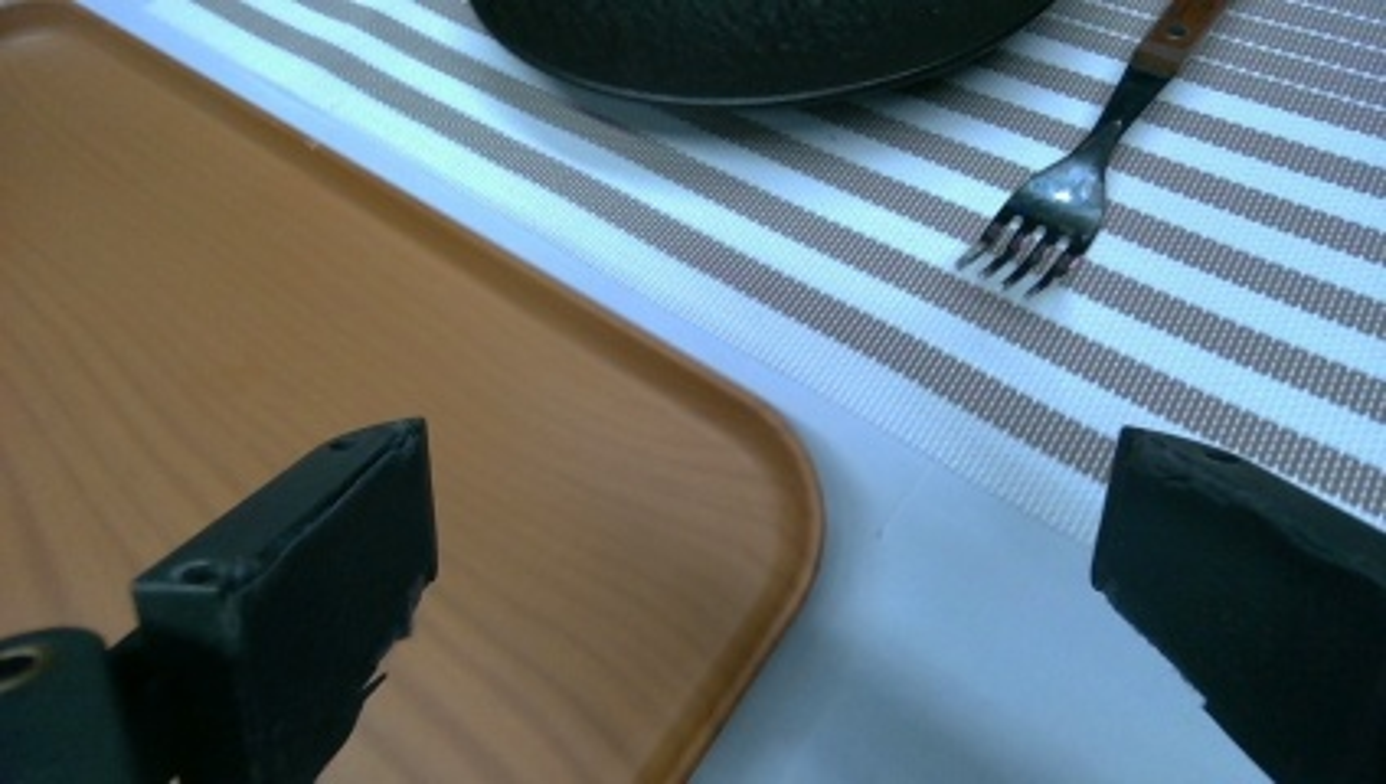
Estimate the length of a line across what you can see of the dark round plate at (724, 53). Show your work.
Real size ~ 13.3 cm
Edges: (518, 52), (982, 52)
Size in pixels = 982 - 518 = 464 px
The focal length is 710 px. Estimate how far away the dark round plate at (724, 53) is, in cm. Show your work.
Depth = focal length * real size / size in pixels = 710 * 13.3 / 464 = 20.4 cm
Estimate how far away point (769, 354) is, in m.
0.176
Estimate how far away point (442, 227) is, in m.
0.193
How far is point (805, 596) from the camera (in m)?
0.136
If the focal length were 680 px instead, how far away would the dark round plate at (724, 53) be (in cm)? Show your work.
Depth = focal length * real size / size in pixels = 680 * 13.3 / 464 = 19.5 cm
